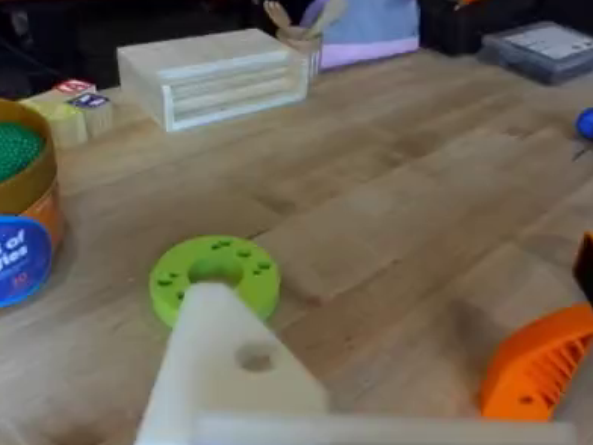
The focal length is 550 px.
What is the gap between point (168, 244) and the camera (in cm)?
45.2

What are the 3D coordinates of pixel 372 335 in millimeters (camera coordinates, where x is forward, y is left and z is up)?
(388, -54, -80)

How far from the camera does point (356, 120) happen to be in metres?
0.658

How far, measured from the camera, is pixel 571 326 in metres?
0.297

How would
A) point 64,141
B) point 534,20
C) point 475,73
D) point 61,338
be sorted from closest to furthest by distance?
point 61,338 → point 64,141 → point 475,73 → point 534,20

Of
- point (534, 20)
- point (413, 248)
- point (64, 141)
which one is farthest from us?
point (534, 20)

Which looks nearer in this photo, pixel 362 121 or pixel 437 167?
pixel 437 167

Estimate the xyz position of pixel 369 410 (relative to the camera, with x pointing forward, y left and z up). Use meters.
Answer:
(0.339, -0.046, -0.116)

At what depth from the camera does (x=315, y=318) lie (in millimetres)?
397

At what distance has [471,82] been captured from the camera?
2.579ft

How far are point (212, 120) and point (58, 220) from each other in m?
0.270

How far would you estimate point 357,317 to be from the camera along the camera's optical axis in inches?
15.77

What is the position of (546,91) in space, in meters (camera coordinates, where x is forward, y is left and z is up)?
(0.780, -0.363, 0.190)

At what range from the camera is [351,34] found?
75.9cm

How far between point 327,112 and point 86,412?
44.8 centimetres

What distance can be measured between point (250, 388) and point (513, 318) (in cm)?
35.3

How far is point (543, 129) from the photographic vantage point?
2.237 feet

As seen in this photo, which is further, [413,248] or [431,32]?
[431,32]

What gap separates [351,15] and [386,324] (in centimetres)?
50.0

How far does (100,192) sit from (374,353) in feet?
0.937

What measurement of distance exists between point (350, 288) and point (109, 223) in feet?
0.684

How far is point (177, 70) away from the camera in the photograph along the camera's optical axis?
0.599 meters

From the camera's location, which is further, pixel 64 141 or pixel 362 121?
pixel 362 121
